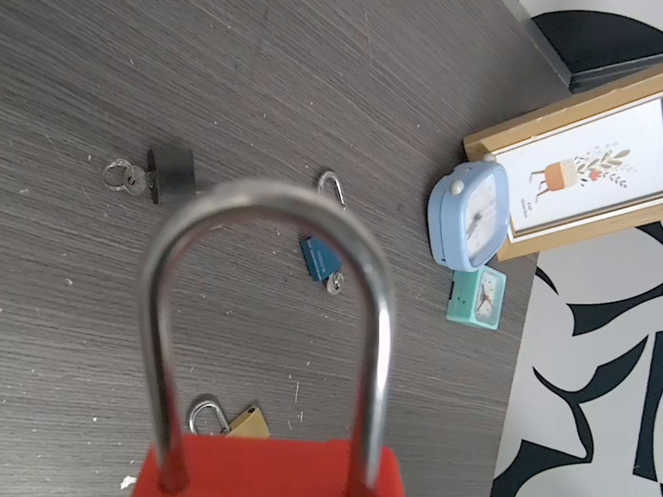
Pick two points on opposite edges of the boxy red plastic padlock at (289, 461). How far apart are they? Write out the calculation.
Physical span ≈ 3.6 cm
Edges: (152, 449), (397, 472)
Span in pixels = √((397 - 152)² + (472 - 449)²) = 246 px
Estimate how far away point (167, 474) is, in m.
0.07
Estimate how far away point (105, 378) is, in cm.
32.4
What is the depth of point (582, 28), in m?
0.63
